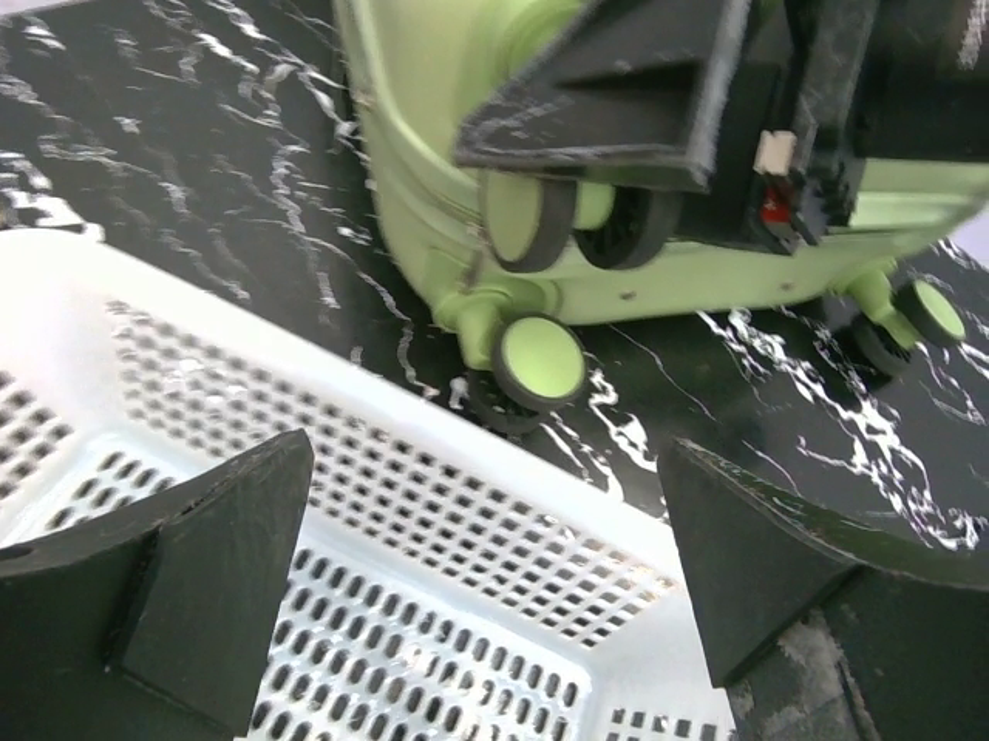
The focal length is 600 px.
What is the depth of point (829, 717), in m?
0.078
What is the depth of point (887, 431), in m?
0.413
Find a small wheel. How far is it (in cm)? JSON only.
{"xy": [527, 212], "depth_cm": 18.3}
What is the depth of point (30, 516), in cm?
26.6
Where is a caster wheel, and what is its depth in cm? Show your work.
Location: (643, 219)
Edges: (614, 208), (658, 253)
Apparent size = √((658 − 614)² + (253 − 208)²) = 63 px
Physical size ≈ 2.2 cm
Distance = focal length × physical size / apparent size = 600 × 2.2 / 63 = 21.0 cm
